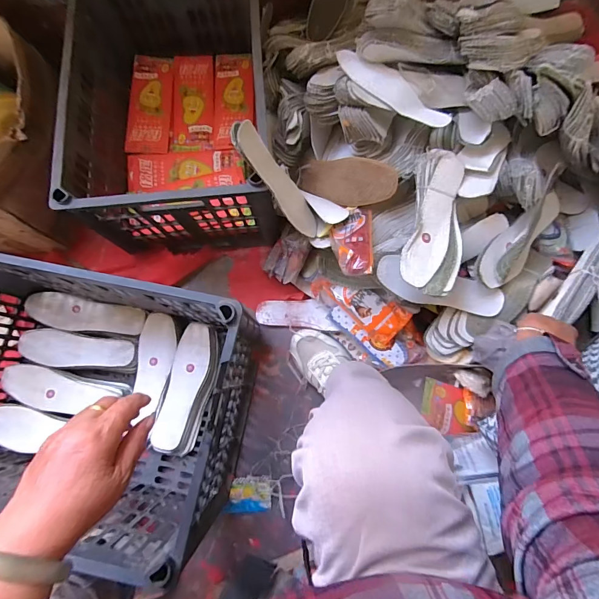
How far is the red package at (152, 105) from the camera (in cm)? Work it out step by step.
Edges: (155, 57), (145, 154)
Actual span: about 21.4 cm
Apparent span = sqrt((155 - 145)^2 + (154 - 57)^2) = 98 px
Focal length: about 370 px
Depth = focal length * actual span / apparent span = 370 * 21.4 / 98 = 80.8 cm
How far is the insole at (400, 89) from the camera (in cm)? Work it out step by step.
Edges: (339, 51), (446, 126)
Actual span: about 21.2 cm
Apparent span = sqrt((446 - 339)^2 + (126 - 51)^2) = 131 px
Depth = focal length * actual span / apparent span = 370 * 21.2 / 131 = 59.9 cm
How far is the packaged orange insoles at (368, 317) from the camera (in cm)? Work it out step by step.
Edges: (319, 278), (406, 363)
Actual span: about 23.3 cm
Apparent span = sqrt((406 - 319)^2 + (363 - 278)^2) = 122 px
Depth = focal length * actual span / apparent span = 370 * 23.3 / 122 = 70.7 cm
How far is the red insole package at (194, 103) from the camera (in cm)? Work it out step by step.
Edges: (194, 56), (191, 151)
Actual span: about 21.3 cm
Apparent span = sqrt((194 - 191)^2 + (151 - 56)^2) = 95 px
Depth = focal length * actual span / apparent span = 370 * 21.3 / 95 = 83.0 cm
